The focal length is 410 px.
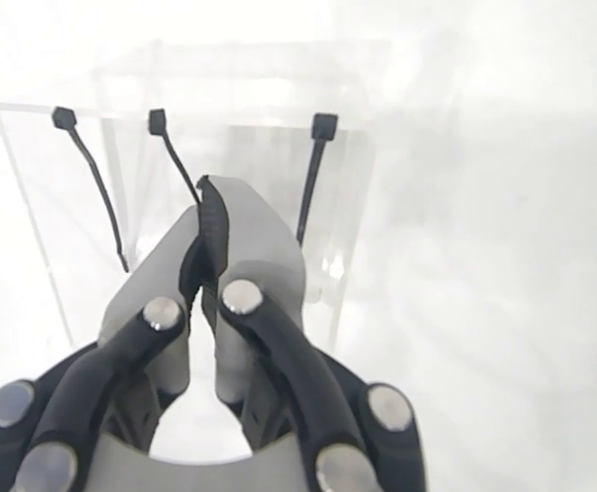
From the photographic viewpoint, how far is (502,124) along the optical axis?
122mm

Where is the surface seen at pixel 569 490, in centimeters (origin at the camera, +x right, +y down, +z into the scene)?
(12.0, 11.1, 22.2)

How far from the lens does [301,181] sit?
0.444 ft

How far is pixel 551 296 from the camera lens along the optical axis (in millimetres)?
156

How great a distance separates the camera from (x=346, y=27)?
0.107 metres

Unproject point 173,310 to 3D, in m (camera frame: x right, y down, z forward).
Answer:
(-0.023, 0.012, 0.070)

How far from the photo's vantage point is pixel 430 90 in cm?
11.6

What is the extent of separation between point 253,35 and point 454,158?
0.230 feet

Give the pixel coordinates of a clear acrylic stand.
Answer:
(57, 227)

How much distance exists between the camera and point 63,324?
197 millimetres

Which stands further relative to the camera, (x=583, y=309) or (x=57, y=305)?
(x=57, y=305)

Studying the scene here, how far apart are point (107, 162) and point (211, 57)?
0.058 metres

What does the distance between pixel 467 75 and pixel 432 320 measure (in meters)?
0.092

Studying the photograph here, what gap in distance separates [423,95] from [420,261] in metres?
0.059

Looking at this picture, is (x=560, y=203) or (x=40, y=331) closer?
(x=560, y=203)

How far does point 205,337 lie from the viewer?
7.29 inches

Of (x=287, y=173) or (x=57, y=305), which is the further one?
(x=57, y=305)

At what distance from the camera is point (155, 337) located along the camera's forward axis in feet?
0.219
